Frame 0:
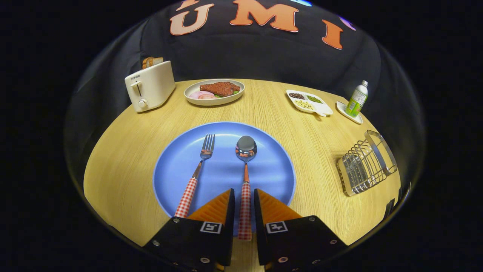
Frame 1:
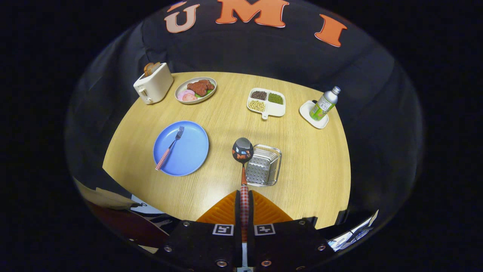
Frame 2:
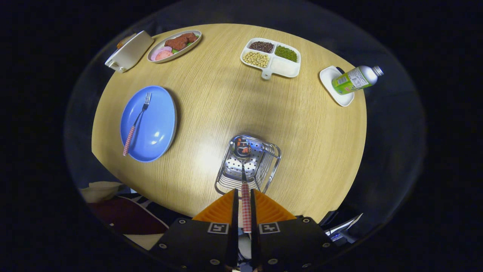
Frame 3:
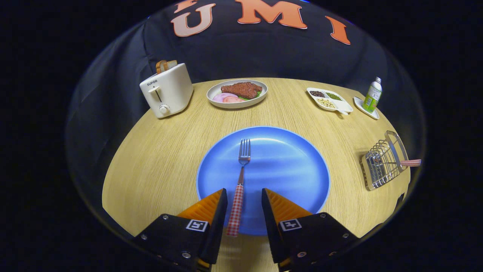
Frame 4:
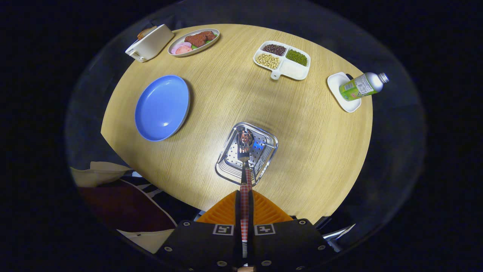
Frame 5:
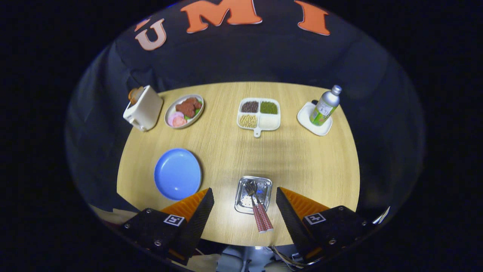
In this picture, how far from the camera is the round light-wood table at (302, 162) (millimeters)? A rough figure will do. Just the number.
349
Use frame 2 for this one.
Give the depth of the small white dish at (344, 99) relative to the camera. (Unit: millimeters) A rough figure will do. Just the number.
256
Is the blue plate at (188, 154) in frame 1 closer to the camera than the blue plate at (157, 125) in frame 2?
No
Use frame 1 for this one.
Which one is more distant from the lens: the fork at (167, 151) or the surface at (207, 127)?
surface at (207, 127)
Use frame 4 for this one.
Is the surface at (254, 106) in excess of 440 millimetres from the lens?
No
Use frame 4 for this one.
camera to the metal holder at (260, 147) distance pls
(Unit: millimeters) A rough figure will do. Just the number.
270
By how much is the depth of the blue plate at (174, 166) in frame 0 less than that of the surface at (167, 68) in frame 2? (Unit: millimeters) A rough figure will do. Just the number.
67
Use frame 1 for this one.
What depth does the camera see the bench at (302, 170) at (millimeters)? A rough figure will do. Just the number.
360
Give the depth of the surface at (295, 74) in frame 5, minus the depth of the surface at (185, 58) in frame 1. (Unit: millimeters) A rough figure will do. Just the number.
-81
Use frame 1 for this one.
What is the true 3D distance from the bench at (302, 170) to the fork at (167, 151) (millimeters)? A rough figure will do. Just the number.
439
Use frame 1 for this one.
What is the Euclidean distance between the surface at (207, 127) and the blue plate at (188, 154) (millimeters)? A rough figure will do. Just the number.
126
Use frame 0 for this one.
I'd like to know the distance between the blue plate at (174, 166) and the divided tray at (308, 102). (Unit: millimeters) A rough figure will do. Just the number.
422
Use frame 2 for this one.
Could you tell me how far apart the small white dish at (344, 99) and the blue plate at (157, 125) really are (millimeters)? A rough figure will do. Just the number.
513
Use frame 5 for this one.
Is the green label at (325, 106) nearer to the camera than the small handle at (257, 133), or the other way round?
green label
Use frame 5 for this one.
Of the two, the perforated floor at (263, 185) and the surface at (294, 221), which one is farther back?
perforated floor at (263, 185)
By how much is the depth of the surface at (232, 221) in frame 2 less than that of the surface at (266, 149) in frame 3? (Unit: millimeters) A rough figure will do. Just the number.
146
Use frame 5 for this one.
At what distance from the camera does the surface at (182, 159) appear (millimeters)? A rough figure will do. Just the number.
387
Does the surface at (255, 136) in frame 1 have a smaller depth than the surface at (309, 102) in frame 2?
No
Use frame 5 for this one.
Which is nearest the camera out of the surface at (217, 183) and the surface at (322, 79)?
surface at (217, 183)
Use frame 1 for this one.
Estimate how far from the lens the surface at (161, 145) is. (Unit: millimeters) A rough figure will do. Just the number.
364
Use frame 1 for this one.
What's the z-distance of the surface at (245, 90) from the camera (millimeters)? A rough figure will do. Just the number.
518
